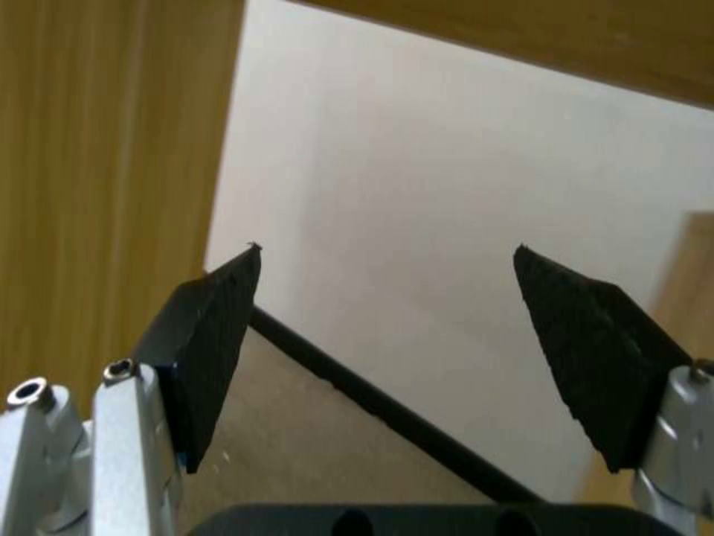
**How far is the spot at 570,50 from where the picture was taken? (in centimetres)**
about 27.9 cm

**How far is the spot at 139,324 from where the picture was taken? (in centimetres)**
about 57.1 cm

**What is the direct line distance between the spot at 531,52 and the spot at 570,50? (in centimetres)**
about 2.9 cm

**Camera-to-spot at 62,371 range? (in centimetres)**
about 48.9 cm

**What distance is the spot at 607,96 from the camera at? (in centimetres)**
about 55.6 cm

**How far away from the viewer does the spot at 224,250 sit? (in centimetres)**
about 93.5 cm

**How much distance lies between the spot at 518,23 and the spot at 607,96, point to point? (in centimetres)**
about 37.0 cm

